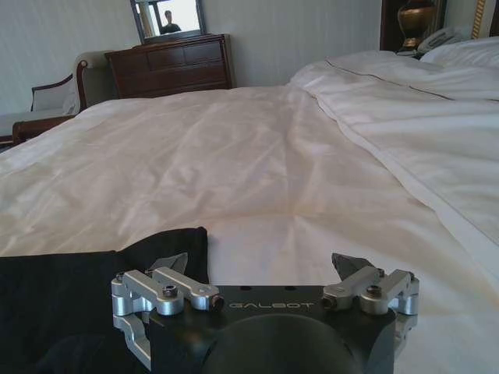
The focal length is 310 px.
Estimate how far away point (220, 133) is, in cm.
78.2
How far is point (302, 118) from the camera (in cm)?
82.5
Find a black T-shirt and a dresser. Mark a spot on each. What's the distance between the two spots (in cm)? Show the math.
Black T-shirt: at (172, 27), depth ≈ 314.9 cm
Dresser: at (192, 64), depth ≈ 287.7 cm
Offset across the image ≈ 56.3 cm
Depth offset = 314.9 - 287.7 = 27.2 cm
Straight-line distance = sqrt(offset across the image^2 + depth offset^2) = sqrt(56.3^2 + 27.2^2) = 62.5 cm
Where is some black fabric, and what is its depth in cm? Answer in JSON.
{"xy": [58, 330], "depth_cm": 28.5}
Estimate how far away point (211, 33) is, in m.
3.045
